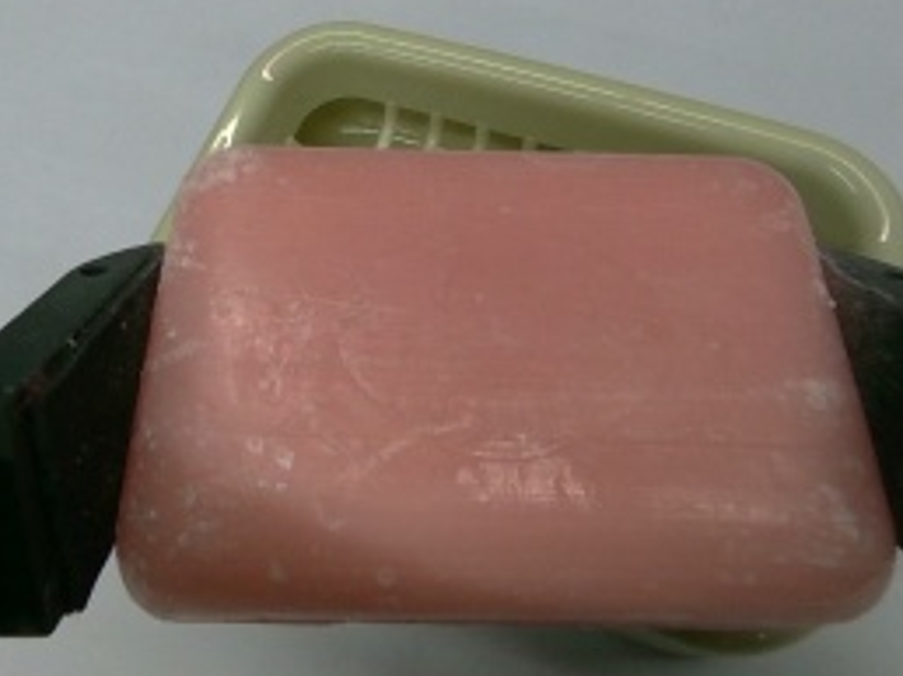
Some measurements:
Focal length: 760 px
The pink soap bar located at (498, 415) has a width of 5 centimeters.
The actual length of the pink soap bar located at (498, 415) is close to 7 centimeters.
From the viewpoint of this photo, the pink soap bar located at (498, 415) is 7 centimeters away.
